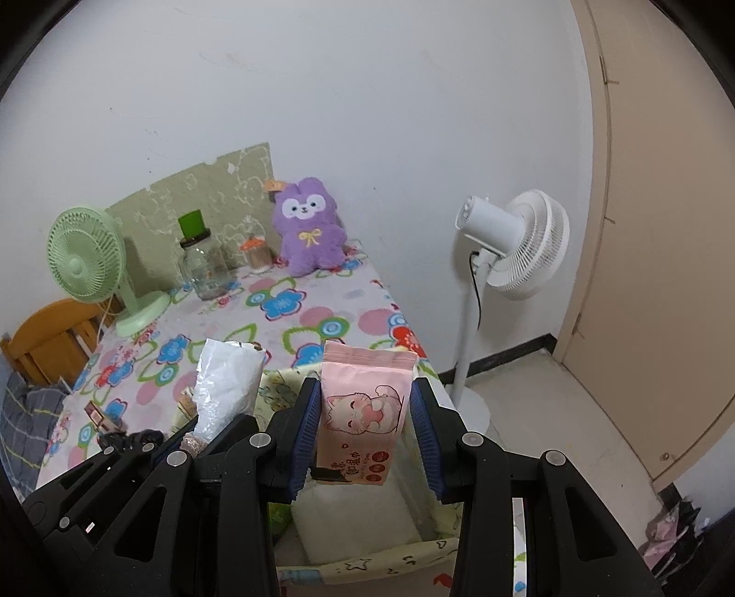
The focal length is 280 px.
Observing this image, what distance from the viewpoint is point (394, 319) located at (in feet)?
1.33

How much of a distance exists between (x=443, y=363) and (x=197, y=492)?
1049mm

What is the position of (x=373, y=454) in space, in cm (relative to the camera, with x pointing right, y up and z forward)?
(0.4, -7.0, 13.0)

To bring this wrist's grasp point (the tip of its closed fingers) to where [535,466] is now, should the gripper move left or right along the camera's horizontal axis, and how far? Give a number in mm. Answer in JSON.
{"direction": "right", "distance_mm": 51}

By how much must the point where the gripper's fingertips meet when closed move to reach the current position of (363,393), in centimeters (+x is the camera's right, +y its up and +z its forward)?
(-0.2, 0.3, -1.1)

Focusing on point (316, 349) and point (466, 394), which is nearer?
point (316, 349)

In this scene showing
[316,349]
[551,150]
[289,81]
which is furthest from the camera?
[551,150]

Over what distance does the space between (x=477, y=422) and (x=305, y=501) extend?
94.1cm

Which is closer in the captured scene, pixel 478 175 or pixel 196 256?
pixel 196 256

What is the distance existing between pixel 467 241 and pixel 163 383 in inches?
32.11

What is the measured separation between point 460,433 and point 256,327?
1.349ft

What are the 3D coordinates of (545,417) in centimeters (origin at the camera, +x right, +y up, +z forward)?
(73.6, -42.1, 93.5)

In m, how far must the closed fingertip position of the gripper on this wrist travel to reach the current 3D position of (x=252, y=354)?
0.06

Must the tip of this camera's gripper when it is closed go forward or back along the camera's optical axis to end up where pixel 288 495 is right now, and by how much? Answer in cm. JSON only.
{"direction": "back", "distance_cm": 6.4}

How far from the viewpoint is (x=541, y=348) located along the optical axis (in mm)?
1220

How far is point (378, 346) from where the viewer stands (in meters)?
0.36

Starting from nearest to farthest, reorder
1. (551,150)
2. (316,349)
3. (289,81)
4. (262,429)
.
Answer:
1. (262,429)
2. (316,349)
3. (289,81)
4. (551,150)

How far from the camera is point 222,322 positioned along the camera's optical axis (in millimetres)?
460

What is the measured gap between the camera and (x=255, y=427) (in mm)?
129

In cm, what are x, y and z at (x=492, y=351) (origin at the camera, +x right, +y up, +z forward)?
(53.4, -15.2, 110.3)

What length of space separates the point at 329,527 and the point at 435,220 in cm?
72.7

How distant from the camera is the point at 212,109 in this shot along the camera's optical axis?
1.428 feet

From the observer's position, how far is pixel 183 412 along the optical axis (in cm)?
18.5

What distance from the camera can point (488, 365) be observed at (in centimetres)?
116.8

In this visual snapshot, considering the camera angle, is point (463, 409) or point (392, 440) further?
point (463, 409)

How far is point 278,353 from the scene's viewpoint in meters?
0.38

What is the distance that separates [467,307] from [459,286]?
0.326 feet
